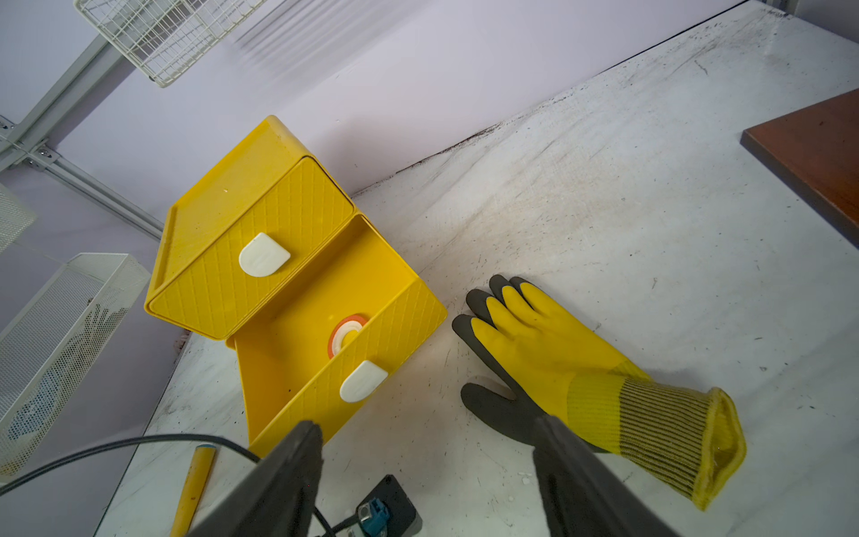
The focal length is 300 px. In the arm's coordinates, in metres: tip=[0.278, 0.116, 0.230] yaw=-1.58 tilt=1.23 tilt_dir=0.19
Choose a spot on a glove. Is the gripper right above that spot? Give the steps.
Glove: at (672, 429)
Spot straight below the gripper: (555, 499)
Gap right in the picture: about 0.089 m
Gap up in the picture: about 0.028 m
Picture right, in the arm's axes = (cos(yaw), sin(yaw)) = (cos(-1.58), sin(-1.58)) = (-0.009, -1.000)
Picture up, in the arm's axes = (-sin(yaw), cos(yaw)) = (1.000, -0.009)
Move = gap right * picture right + gap up * picture up = 0.089 * (-0.009, -1.000) + 0.028 * (1.000, -0.009) = (0.027, -0.089) m
Goal = tip + move = (0.278, 0.116) + (0.027, -0.089) = (0.305, 0.027) m
Length of the move = sqrt(0.027^2 + (-0.089)^2) = 0.093 m
Lined up (within 0.02 m)? 0.093 >= 0.02, so no
